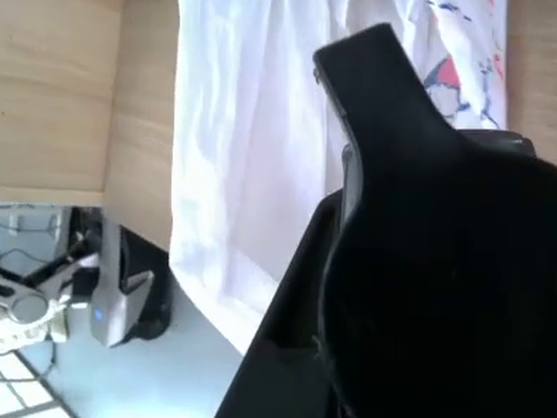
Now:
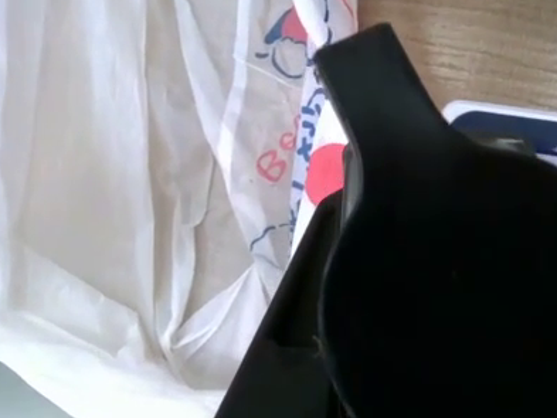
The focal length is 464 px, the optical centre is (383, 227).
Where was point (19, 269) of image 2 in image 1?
[232, 265]
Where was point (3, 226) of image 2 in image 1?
[224, 232]
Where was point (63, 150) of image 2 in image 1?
[265, 175]
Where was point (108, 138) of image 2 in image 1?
[296, 165]
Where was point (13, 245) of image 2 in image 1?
[230, 247]
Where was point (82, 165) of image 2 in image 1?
[277, 186]
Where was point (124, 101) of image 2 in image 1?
[309, 136]
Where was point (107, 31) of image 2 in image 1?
[299, 83]
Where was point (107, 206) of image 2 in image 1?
[292, 218]
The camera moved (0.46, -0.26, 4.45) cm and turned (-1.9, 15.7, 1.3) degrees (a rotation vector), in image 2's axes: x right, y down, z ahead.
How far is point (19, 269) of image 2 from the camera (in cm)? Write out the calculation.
In image 1: (232, 265)
Lens distortion: too large to triangulate
Depth by eye: about 25.7 cm
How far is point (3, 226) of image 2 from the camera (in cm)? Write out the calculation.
In image 1: (224, 232)
Lens distortion: too large to triangulate
Depth by eye: about 25.0 cm
